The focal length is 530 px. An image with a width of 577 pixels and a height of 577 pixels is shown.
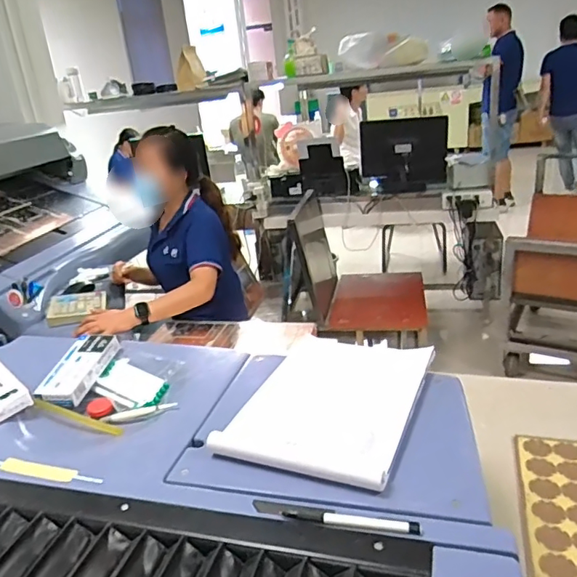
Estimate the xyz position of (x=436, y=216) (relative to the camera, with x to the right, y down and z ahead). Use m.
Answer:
(0.728, -0.356, 2.587)

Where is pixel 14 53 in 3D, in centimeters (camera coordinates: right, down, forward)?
(-126.5, -108.7, 243.1)

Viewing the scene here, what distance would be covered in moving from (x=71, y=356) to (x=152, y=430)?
0.803 ft

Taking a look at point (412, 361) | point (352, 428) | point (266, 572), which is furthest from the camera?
point (412, 361)

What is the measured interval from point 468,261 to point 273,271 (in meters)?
1.029

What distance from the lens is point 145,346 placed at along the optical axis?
0.933 metres

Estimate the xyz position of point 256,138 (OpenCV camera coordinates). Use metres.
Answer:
(-0.163, -0.758, 2.657)

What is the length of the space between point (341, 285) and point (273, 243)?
43.4 cm

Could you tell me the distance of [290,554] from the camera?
50.3 cm

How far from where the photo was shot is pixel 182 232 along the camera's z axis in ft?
5.440

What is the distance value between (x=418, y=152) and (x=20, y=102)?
6.292ft

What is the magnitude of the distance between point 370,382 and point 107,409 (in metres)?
0.395

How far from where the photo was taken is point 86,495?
599 millimetres

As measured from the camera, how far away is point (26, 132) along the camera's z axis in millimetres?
2197

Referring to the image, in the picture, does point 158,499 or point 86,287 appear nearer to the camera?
point 158,499

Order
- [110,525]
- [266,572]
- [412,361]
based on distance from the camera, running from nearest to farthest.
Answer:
[266,572] → [110,525] → [412,361]

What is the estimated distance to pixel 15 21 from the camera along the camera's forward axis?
7.836 feet

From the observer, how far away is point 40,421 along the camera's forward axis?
2.515 feet

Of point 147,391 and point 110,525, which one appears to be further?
point 147,391

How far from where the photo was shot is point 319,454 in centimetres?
61.4

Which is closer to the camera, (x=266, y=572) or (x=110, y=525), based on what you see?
(x=266, y=572)

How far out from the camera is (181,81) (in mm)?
2720

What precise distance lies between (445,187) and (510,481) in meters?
1.987
